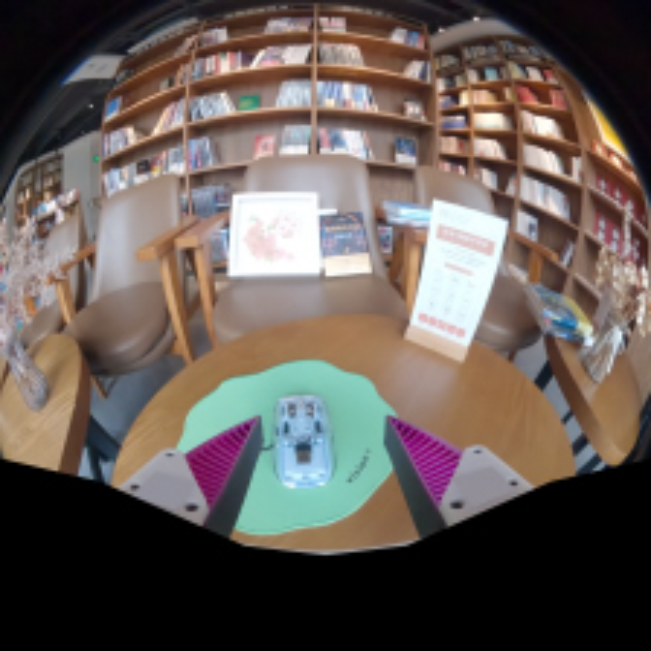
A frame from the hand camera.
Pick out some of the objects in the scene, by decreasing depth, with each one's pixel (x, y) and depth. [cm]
- dark blue book: [405, 149], 149.1 cm
- brown leather chair: [341, 181], 82.1 cm
- white framed picture: [271, 233], 78.7 cm
- brown leather chair: [135, 309], 64.5 cm
- brown leather chair: [507, 324], 61.4 cm
- white menu sign: [463, 251], 29.2 cm
- green mouse pad: [358, 414], 28.2 cm

